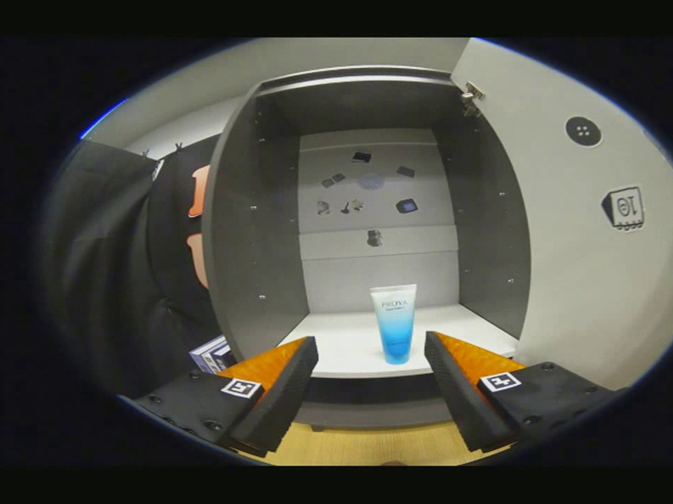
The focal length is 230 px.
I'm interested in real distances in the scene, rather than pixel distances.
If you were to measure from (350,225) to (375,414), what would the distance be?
0.513 metres

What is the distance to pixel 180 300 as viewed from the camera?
921 mm

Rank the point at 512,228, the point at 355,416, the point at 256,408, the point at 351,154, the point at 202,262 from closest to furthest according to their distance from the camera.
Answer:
the point at 256,408 < the point at 512,228 < the point at 355,416 < the point at 351,154 < the point at 202,262

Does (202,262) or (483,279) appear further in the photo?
(202,262)

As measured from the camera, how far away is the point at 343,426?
0.339 meters

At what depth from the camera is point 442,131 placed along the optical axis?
1.544ft

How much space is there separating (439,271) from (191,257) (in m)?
1.012

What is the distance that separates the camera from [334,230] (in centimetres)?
57.2

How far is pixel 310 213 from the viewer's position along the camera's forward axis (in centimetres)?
57.9

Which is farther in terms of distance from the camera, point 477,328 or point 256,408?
point 477,328

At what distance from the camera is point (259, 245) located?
365mm

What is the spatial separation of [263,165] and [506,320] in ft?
1.729

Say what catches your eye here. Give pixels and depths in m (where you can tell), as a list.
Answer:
- grey cabinet (250,231): 0.340 m
- small box (219,355): 0.441 m
- wooden tabletop (369,444)
- blue-and-white tube (395,323)

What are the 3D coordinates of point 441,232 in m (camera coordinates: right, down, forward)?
(0.261, -0.058, 0.532)

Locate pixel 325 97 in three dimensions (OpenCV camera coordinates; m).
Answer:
(-0.039, -0.392, 0.397)

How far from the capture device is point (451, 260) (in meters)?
0.527

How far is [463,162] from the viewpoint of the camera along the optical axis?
400 millimetres

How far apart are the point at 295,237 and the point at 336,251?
0.108 meters
